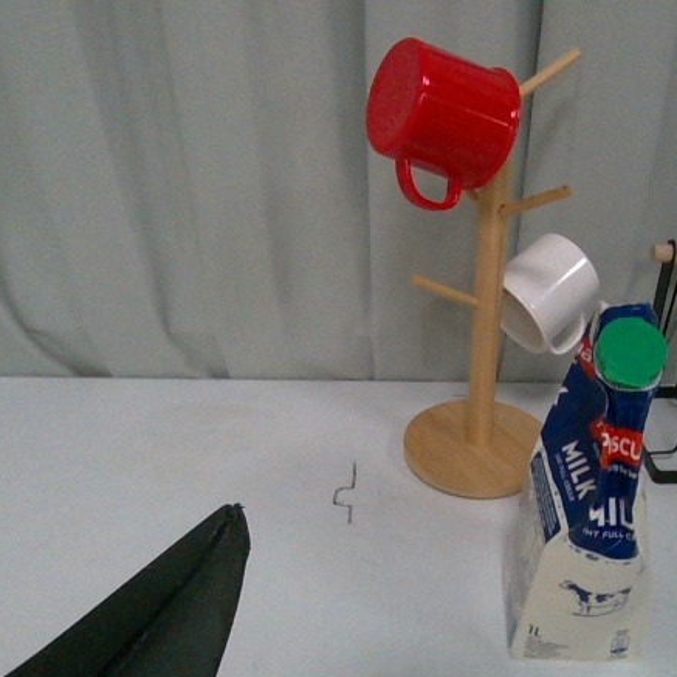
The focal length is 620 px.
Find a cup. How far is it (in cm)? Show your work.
Location: (550, 279)
Opposite edges: (528, 349), (565, 238)
Size in the image = sqrt((565 - 528)**2 + (349 - 238)**2) = 117 px
Actual size ~ 8.9 cm
Distance from the camera = focal length * actual size / size in the image = 620 * 8.9 / 117 = 47.2 cm
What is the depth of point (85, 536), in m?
0.441
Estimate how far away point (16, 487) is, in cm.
48.3
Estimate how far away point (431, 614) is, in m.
0.390
